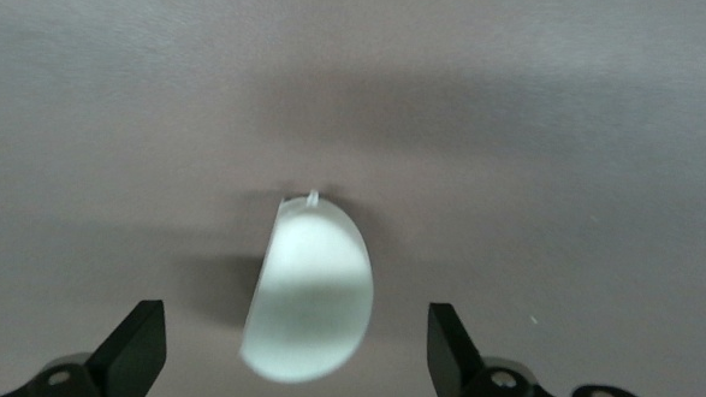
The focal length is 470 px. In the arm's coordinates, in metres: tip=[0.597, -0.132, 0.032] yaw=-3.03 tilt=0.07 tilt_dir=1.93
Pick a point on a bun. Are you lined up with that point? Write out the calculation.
Bun: at (306, 297)
Where the gripper would land: (295, 327)
Offset right in the picture: about 0.003 m
Offset up in the picture: about 0.012 m
Picture right, in the arm's axes = (cos(yaw), sin(yaw)) = (cos(-3.03), sin(-3.03)) = (-0.994, -0.111)
Picture up, in the arm's axes = (-sin(yaw), cos(yaw)) = (0.111, -0.994)
Move = offset right * picture right + offset up * picture up = 0.003 * (-0.994, -0.111) + 0.012 * (0.111, -0.994) = (-0.002, -0.012) m
New position = tip + move = (0.597, -0.132) + (-0.002, -0.012) = (0.595, -0.144) m
Length of the move = sqrt((-0.002)^2 + (-0.012)^2) = 0.012 m
Lined up (within 0.02 m)? 0.012 < 0.02, so yes
